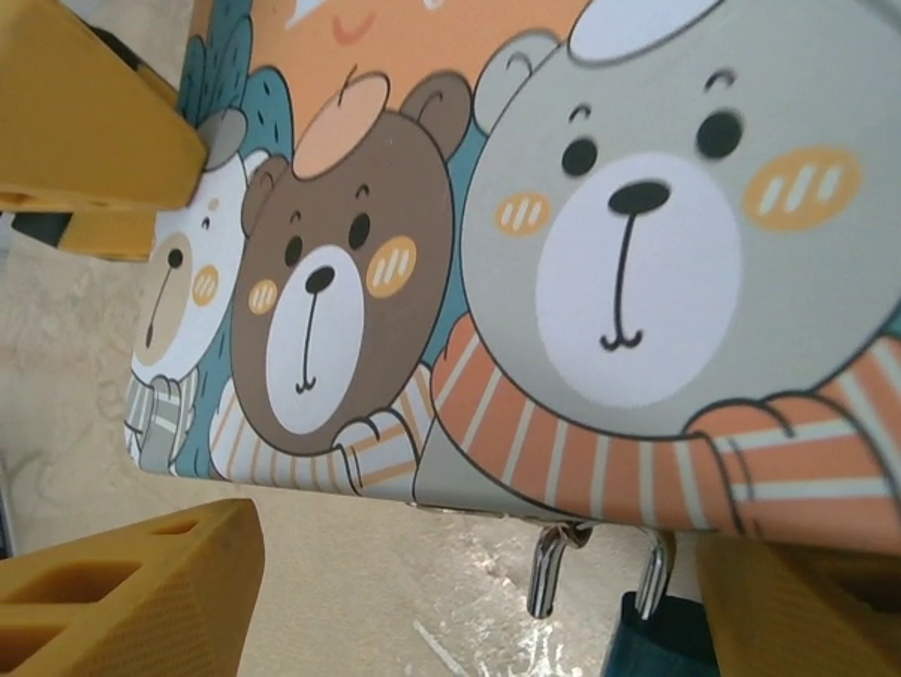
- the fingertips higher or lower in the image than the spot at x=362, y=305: lower
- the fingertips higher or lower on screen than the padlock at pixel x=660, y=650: higher
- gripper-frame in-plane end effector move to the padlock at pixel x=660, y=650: right: 2.9 cm / down: 1.8 cm
